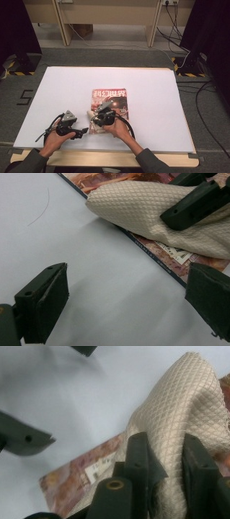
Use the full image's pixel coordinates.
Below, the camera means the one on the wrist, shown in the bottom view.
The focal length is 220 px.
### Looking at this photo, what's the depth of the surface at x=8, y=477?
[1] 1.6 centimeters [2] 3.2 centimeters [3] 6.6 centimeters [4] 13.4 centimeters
4

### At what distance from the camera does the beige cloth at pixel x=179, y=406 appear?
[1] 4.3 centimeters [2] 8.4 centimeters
2

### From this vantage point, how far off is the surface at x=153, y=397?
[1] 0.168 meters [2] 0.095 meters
2

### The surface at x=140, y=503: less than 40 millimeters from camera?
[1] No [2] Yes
1

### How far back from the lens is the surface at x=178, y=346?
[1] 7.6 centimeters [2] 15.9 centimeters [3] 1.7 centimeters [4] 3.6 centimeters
2

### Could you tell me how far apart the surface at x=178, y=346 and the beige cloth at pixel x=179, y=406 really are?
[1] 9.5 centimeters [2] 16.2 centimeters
1

